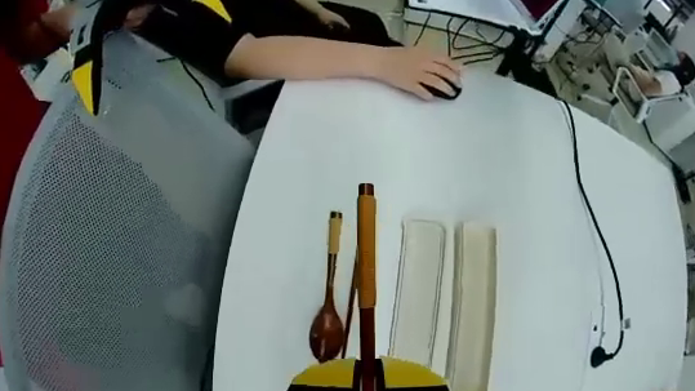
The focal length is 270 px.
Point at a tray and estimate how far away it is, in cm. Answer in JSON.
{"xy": [418, 290], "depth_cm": 32.9}
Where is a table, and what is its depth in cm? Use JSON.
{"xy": [542, 194], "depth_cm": 37.5}
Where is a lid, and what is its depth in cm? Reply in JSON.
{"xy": [472, 303], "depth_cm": 31.2}
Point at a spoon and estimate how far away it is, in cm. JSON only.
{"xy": [329, 309], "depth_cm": 31.1}
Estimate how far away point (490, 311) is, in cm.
30.5
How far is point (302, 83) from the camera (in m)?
0.41
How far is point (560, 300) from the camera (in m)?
0.33
